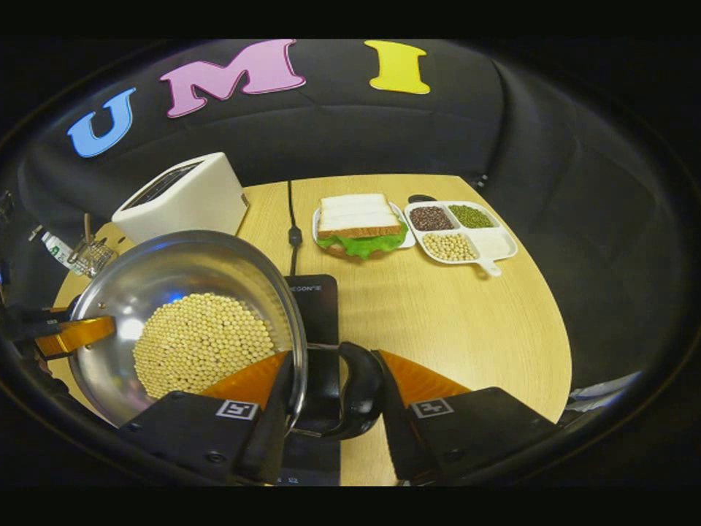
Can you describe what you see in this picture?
Your gripper is at a wooden table with a metal pan of round, pale yellow beans, a sandwich, a divided tray and a white toaster, with colourful letters on a black backdrop behind.
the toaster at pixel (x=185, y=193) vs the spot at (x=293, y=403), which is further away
the toaster at pixel (x=185, y=193)
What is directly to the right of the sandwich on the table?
A white divided tray holding different beans is to the right of the sandwich.
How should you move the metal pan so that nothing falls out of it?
Grip the handle firmly and keep it level.
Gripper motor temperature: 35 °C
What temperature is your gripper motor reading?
The gripper motor is reading 35 °C.
